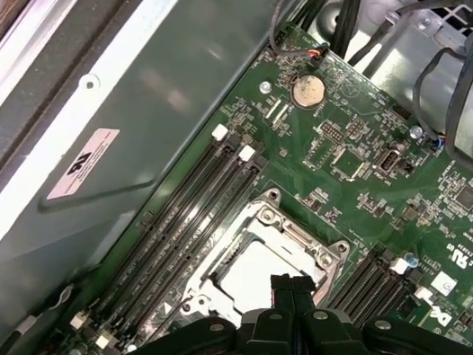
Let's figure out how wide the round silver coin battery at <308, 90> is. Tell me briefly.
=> Maybe 20mm.
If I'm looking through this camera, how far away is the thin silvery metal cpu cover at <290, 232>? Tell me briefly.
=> I'd say 225mm.
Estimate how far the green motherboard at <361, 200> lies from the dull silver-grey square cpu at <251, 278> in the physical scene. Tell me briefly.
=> That's roughly 86mm.
